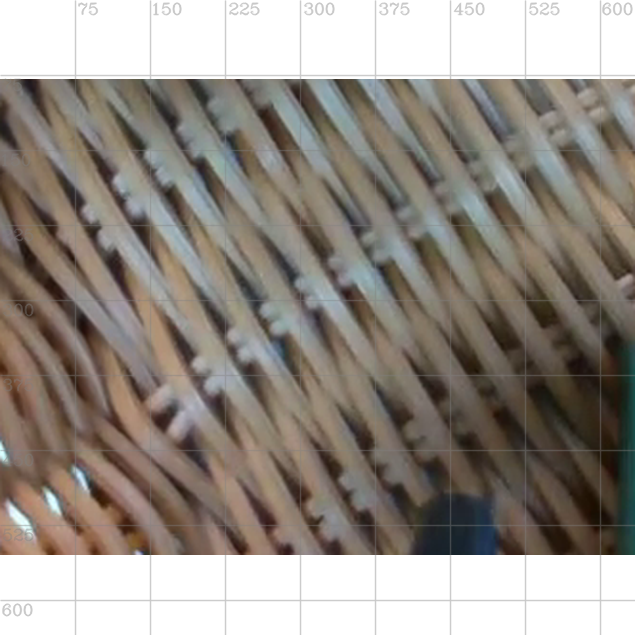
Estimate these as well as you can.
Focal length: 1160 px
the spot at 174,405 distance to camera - 15 cm
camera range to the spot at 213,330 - 15 cm
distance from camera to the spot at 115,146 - 15 cm
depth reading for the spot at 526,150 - 14 cm
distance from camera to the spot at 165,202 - 15 cm
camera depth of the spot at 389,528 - 15 cm
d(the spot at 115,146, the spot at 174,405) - 3 cm
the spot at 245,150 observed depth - 15 cm
